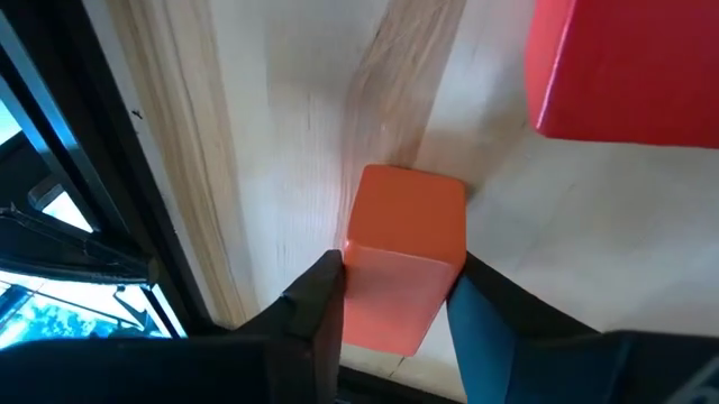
**If a function returns true when its first argument is farther from the camera, does `check(the orange block located at (406, 247), the red block located at (622, 66))` return true?**
Yes.

**Counting objects from the left edge of the photo, would the orange block located at (406, 247) be counted before the red block located at (622, 66)?**
Yes.

**If the red block located at (622, 66) is tapped gently on its right side as the camera sees it, so it shifts a bit, are the orange block located at (406, 247) and the red block located at (622, 66) further apart or closer together afterwards?**
Closer together.

